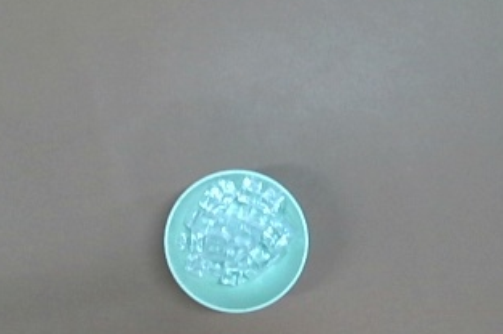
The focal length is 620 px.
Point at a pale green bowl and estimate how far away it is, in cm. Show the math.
Location: (243, 297)
Edges: (164, 241), (307, 241)
Span in the image = 307 − 164 = 143 px
Physical span ≈ 13.5 cm
Depth = focal length × physical span / span in the image = 620 × 13.5 / 143 = 58.5 cm
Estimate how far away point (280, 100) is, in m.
0.619
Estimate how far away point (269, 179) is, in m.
0.583
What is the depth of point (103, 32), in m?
0.602
